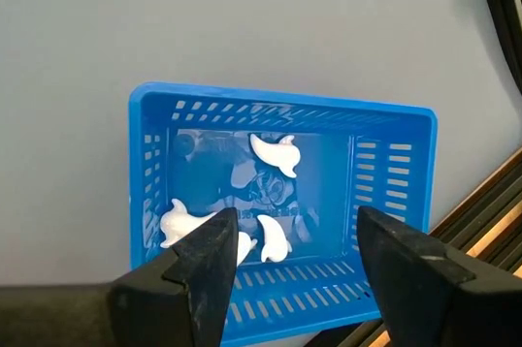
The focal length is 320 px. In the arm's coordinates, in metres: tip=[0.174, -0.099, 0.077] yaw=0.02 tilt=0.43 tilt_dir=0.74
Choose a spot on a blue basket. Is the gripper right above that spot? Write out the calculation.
Blue basket: at (364, 141)
Where the gripper would land: (237, 191)
Error right in the image ≈ 0.086 m
Error up in the image ≈ 0.031 m
Image right, in the arm's axes = (cos(yaw), sin(yaw)) = (cos(0.02), sin(0.02)) = (1.000, 0.020)
Image up, in the arm's axes = (-sin(yaw), cos(yaw)) = (-0.020, 1.000)
Move = error right × image right + error up × image up = 0.086 × (1.000, 0.020) + 0.031 × (-0.020, 1.000) = (0.085, 0.033) m
Goal = tip + move = (0.174, -0.099) + (0.085, 0.033) = (0.259, -0.066) m
Length of the move = √(0.085² + 0.033²) = 0.091 m
Lined up (within 0.02 m)? 0.091 ≥ 0.02, so no
